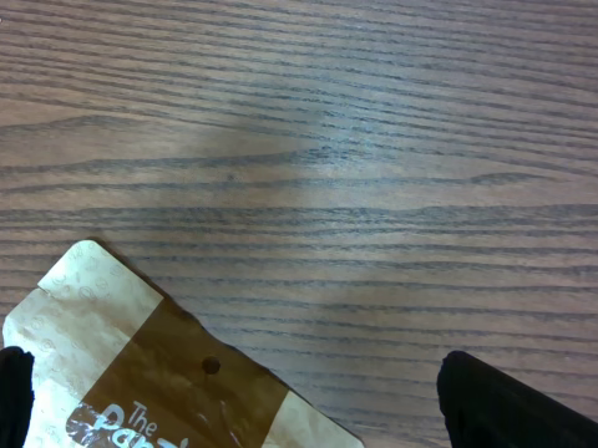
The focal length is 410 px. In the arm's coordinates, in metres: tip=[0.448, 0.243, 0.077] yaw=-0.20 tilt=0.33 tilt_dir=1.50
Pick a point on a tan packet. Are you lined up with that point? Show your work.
Tan packet: pixel (145, 386)
Spot straight below the gripper: (254, 283)
Error right in the picture: about -0.042 m
Error up in the picture: about -0.036 m
Picture right, in the arm's axes = (cos(yaw), sin(yaw)) = (cos(-0.20), sin(-0.20)) = (0.980, -0.199)
Picture up, in the arm's axes = (-sin(yaw), cos(yaw)) = (0.199, 0.980)
Move = error right * picture right + error up * picture up = -0.042 * (0.980, -0.199) + (-0.036) * (0.199, 0.980) = (-0.048, -0.027) m
Goal = tip + move = (0.448, 0.243) + (-0.048, -0.027) = (0.400, 0.216) m
Length of the move = sqrt((-0.048)^2 + (-0.027)^2) = 0.055 m
Lined up (within 0.02 m)? 0.055 >= 0.02, so no
